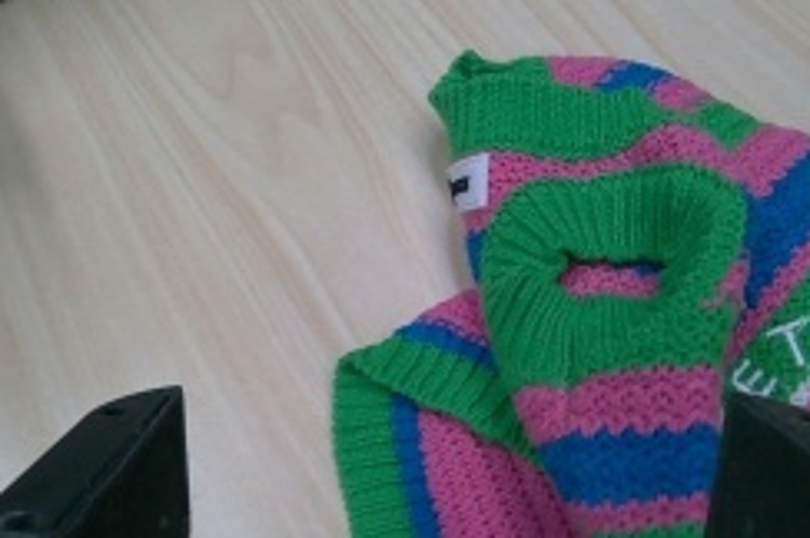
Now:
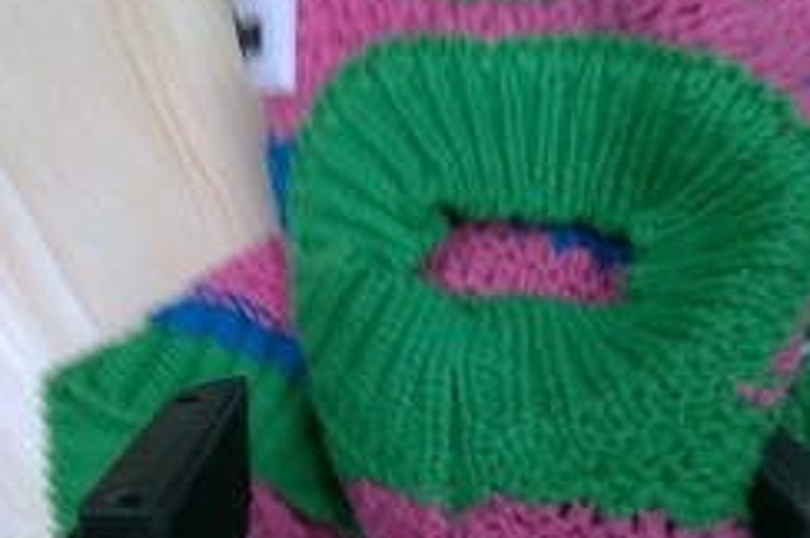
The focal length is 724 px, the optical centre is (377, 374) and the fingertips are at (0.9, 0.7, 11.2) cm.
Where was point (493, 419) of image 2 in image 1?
[590, 344]
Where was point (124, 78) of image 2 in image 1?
[377, 214]
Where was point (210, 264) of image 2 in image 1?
[427, 307]
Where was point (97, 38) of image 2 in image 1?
[362, 194]
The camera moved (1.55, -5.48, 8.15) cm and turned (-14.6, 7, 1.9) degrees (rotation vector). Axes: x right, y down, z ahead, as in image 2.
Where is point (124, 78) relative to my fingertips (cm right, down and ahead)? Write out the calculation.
Same point in image 1: (377, 214)
Lens distortion: small
With the camera's turn undone = (377, 214) rotated by (14.6, -7, -1.9) degrees = (274, 3)
Parallax in x = 274 - 124 = 150 px
Pixels from centre = 274 - 377 = -103 px
Depth = (focal length * move right - pixels from centre * move ahead) / parallax = (724 * 1.55 - (-103) * 8.15) / 150 = (1122.2 - (-839.45)) / 150 = 1961.65 / 150 = 13.1 cm
Right of the camera = (x - centre x) * depth / focal length = (124 - 377) * 13.1 / 724 = -4.6 cm
Down from the camera = (y - centre y) * depth / focal length = (78 - 374) * 13.1 / 724 = -5.4 cm
Offset = (right, down, depth) - fingertips = (-4.6, -5.4, 13.1) - (0.9, 0.7, 11.2) = (-5.5, -6.1, 1.9) cm
Between the fingers? no
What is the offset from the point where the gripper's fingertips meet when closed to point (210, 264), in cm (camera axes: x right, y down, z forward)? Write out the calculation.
Same point in image 1: (427, 307)
Lens distortion: small
With the camera's turn undone = (427, 307) rotated by (14.6, -7, -1.9) degrees = (333, 112)
Parallax in y = 112 - 264 = -152 px
Pixels from centre = 112 - 374 = -262 px
Depth = (focal length * move down - pixels from centre * move ahead) / parallax = (724 * (-5.48) - (-262) * 8.15) / (-152) = (-3967.52 - (-2135.3)) / (-152) = -1832.22 / (-152) = 12.1 cm
Right of the camera = (x - centre x) * depth / focal length = (210 - 377) * 12.1 / 724 = -2.8 cm
Down from the camera = (y - centre y) * depth / focal length = (264 - 374) * 12.1 / 724 = -1.8 cm
Offset = (right, down, depth) - fingertips = (-2.8, -1.8, 12.1) - (0.9, 0.7, 11.2) = (-3.7, -2.5, 0.9) cm
Between the fingers? no
